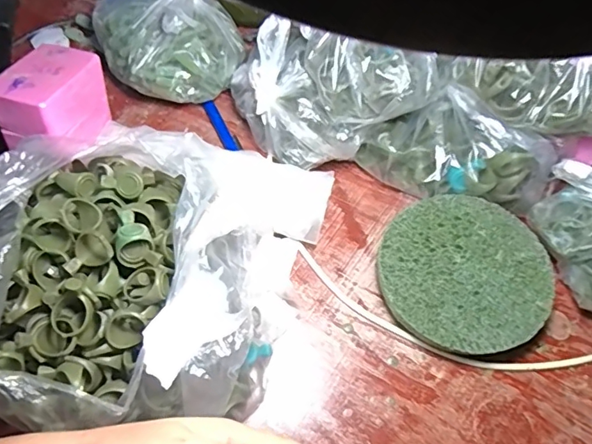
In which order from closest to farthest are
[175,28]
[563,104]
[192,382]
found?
[192,382], [563,104], [175,28]

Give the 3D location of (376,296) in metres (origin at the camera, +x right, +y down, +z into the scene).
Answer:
(0.053, 0.052, 0.351)

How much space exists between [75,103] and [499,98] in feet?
0.922

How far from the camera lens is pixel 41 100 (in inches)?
12.04

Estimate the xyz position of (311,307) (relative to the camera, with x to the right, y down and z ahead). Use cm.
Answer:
(0.9, 5.9, 34.3)

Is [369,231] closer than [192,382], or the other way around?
[192,382]

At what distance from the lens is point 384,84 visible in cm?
32.7

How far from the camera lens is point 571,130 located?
34.7 cm

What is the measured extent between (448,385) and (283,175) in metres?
0.177

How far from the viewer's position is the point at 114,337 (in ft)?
0.866

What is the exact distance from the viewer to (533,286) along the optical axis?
1.113ft

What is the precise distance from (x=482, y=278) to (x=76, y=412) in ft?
0.853

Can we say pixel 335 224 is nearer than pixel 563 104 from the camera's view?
No

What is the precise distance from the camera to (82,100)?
338 mm

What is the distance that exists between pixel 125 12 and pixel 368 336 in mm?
308

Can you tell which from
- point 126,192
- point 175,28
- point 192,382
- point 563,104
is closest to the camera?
point 192,382

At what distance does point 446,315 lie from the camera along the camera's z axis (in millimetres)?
325

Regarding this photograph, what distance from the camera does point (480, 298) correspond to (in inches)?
13.10

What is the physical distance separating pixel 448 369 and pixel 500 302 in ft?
0.176

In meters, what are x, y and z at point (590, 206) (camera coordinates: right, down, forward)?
(0.185, -0.009, 0.344)

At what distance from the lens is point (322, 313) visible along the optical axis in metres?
0.342

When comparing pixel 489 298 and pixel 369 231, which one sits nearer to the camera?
pixel 489 298

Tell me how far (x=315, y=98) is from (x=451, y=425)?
230 millimetres
